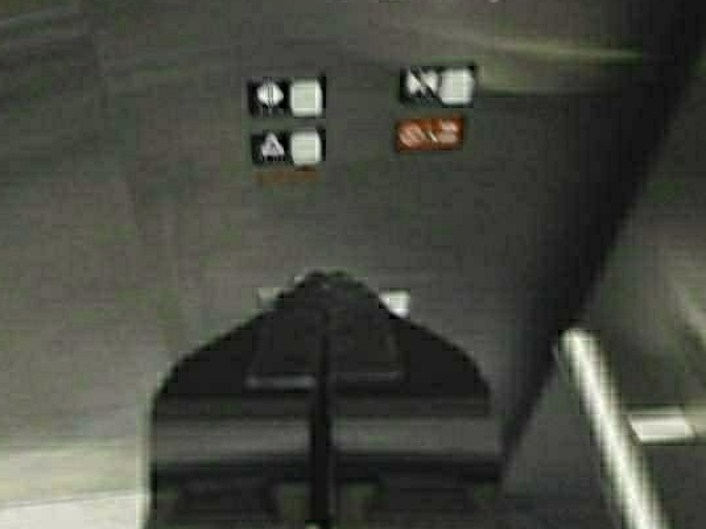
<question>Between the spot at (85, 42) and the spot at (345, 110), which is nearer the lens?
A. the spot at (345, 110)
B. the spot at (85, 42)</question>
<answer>B.</answer>
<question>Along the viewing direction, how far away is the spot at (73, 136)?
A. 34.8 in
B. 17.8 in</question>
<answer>B.</answer>
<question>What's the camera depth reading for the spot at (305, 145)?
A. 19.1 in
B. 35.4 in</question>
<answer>A.</answer>
